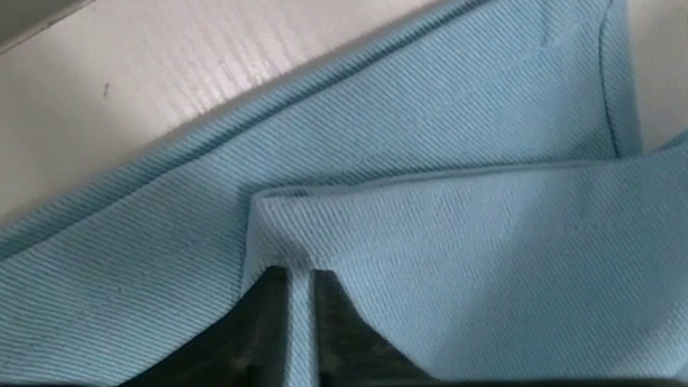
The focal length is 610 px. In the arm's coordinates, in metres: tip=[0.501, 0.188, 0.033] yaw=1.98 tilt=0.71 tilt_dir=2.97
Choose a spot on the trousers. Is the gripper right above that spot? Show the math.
Trousers: at (475, 142)
Where the gripper would land: (284, 266)
Gap right in the picture ≈ 0.059 m
Gap up in the picture ≈ 0.027 m
Picture right, in the arm's axes = (cos(yaw), sin(yaw)) = (cos(1.98), sin(1.98)) = (-0.398, 0.917)
Picture up, in the arm's axes = (-sin(yaw), cos(yaw)) = (-0.917, -0.398)
Move = gap right * picture right + gap up * picture up = 0.059 * (-0.398, 0.917) + 0.027 * (-0.917, -0.398) = (-0.048, 0.043) m
New position = tip + move = (0.501, 0.188) + (-0.048, 0.043) = (0.453, 0.231) m
Length of the move = sqrt((-0.048)^2 + 0.043^2) = 0.064 m
Lined up (within 0.02 m)? 0.064 >= 0.02, so no
